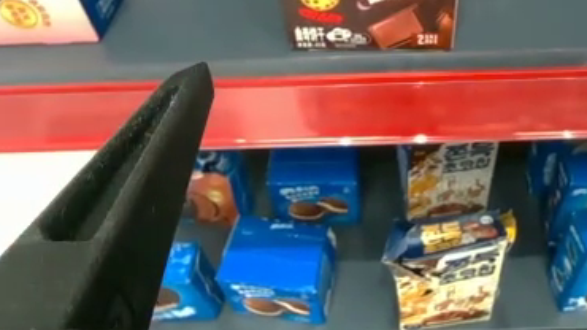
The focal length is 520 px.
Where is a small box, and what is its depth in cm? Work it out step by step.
Pixel: (275, 273)
Opposite edges: (271, 316), (282, 222)
Size in the image = √((282 - 271)² + (316 - 222)²) = 95 px
Real size ≈ 9.7 cm
Depth = focal length · real size / size in the image = 520 · 9.7 / 95 = 53.1 cm
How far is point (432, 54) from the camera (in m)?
0.24
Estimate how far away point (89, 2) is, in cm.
25.3
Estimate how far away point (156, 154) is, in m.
0.10
